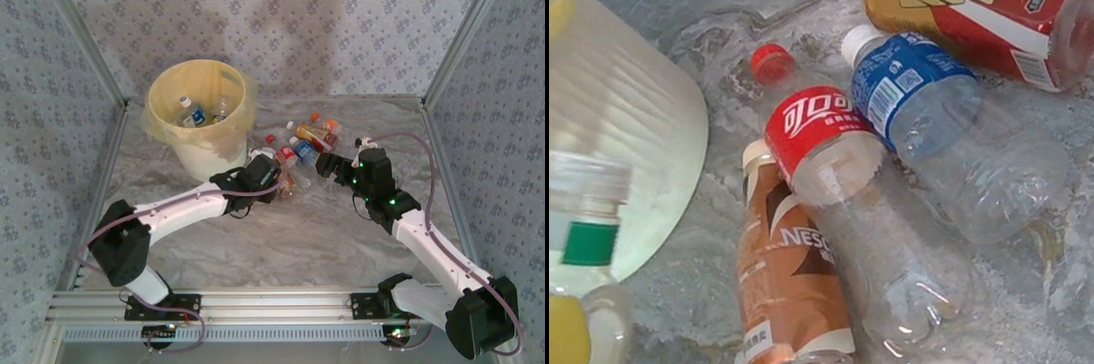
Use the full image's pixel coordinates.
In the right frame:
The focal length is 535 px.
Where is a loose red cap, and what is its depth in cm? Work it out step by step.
Pixel: (769, 63)
Edge pixels: (753, 76), (788, 52)
Apparent size = sqrt((788 - 753)^2 + (76 - 52)^2) = 42 px
Actual size ≈ 3.1 cm
Distance from the camera = focal length * actual size / apparent size = 535 * 3.1 / 42 = 39.5 cm
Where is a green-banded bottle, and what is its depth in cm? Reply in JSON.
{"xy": [566, 243], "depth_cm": 23.1}
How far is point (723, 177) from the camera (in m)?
0.422
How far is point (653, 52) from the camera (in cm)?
43.3
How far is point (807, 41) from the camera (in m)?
0.443
